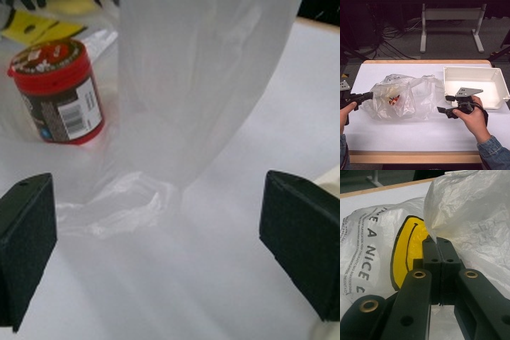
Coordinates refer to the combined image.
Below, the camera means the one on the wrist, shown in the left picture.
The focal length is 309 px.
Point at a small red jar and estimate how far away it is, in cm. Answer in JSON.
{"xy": [60, 91], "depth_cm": 25.0}
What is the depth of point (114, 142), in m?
0.280
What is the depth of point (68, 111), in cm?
26.4
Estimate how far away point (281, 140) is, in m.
0.261
